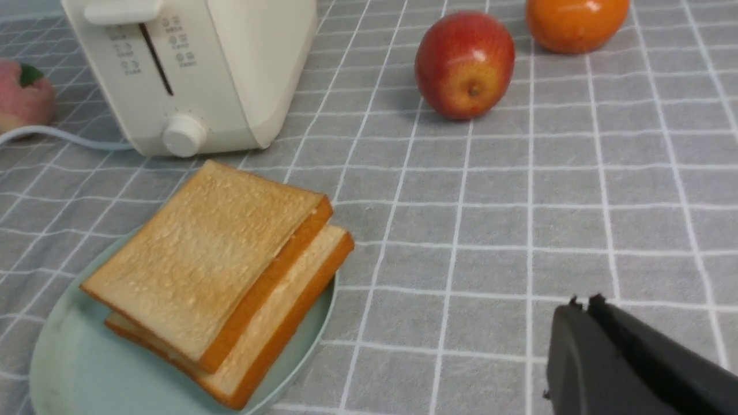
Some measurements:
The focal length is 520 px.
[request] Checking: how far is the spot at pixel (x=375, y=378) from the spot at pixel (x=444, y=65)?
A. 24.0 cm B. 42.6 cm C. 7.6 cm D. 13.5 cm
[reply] A.
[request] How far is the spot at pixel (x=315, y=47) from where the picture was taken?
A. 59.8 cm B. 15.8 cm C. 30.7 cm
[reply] A.
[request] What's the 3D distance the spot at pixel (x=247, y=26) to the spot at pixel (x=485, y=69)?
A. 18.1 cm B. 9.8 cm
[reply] A.
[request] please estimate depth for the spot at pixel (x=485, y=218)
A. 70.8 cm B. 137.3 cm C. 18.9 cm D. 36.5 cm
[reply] D.
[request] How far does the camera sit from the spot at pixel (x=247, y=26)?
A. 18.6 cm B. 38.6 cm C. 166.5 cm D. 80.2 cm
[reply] B.
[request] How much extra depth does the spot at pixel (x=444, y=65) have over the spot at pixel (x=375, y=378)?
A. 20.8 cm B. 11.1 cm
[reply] B.
